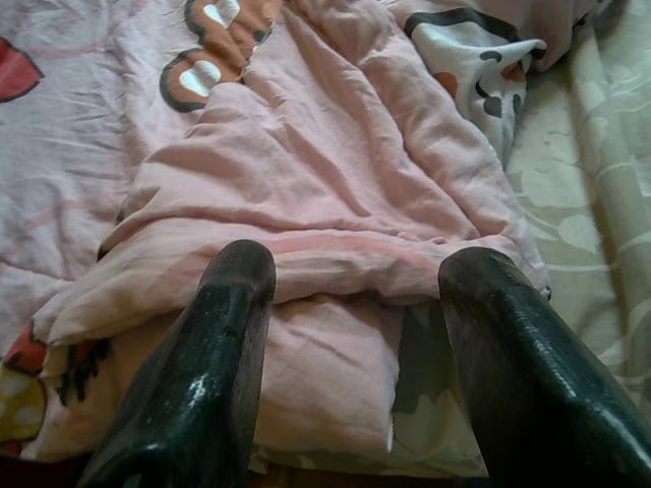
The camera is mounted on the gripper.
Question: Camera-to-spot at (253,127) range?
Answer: 10.3 in

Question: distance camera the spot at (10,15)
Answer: 15.4 in

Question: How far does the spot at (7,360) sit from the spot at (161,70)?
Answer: 10.6 in

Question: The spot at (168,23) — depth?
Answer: 16.0 in

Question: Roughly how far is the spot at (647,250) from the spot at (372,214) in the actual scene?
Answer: 6.6 in

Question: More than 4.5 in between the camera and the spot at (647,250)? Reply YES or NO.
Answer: YES

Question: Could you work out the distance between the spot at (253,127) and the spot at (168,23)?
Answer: 9.3 in

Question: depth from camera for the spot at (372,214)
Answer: 9.5 in

